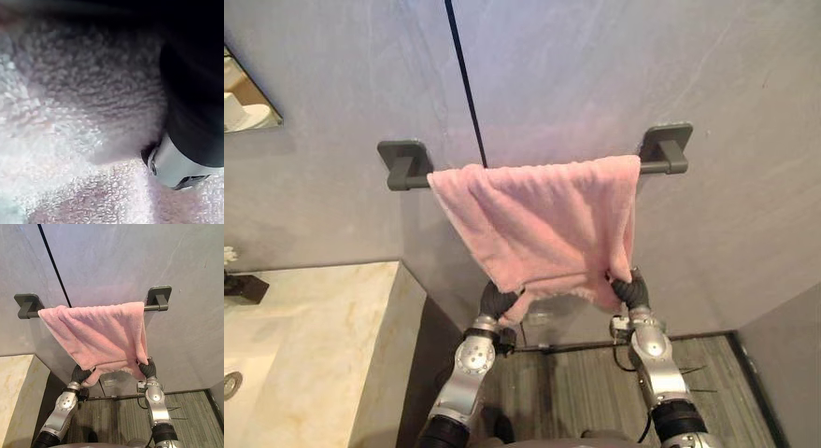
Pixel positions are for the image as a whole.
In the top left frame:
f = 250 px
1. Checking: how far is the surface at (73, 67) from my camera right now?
10.3 centimetres
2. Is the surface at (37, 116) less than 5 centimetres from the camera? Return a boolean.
false
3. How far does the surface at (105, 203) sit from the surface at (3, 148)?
4.8 centimetres
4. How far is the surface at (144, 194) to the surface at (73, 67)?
6.1 centimetres
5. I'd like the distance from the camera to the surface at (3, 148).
11.4 centimetres
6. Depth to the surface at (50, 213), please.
11.7 centimetres
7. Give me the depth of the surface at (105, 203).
11.2 centimetres
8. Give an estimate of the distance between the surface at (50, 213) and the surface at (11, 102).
5.1 centimetres
